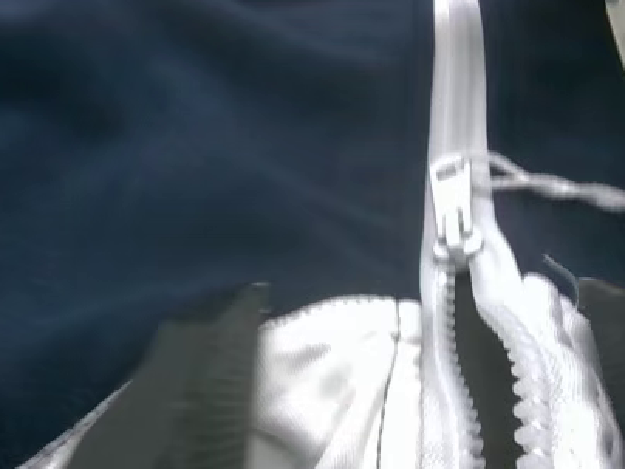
What's the spatial distance between pixel column 54, row 245 and pixel column 17, row 406?
A: 0.02 m
B: 0.09 m
C: 0.05 m
D: 0.03 m
D: 0.03 m
Which is nearer to the camera, would you say: pixel column 475, row 160 or pixel column 17, row 406?
A: pixel column 475, row 160
B: pixel column 17, row 406
B: pixel column 17, row 406
How far does pixel column 382, row 267 sit from pixel column 475, row 245?
A: 0.02 m
B: 0.04 m
C: 0.07 m
A: 0.02 m
At what distance from the camera does pixel column 382, row 267 appear?
A: 0.07 m
B: 0.12 m
B: 0.12 m
Depth to pixel column 404, row 25, please.
A: 0.23 m
B: 0.07 m
C: 0.15 m
D: 0.10 m
C: 0.15 m
How far apart, point to point, are pixel column 475, row 160 and pixel column 404, row 25?
A: 0.03 m
B: 0.07 m
C: 0.04 m
D: 0.02 m
C: 0.04 m
Depth estimate for pixel column 54, row 245, please.
A: 0.07 m
B: 0.11 m
B: 0.11 m
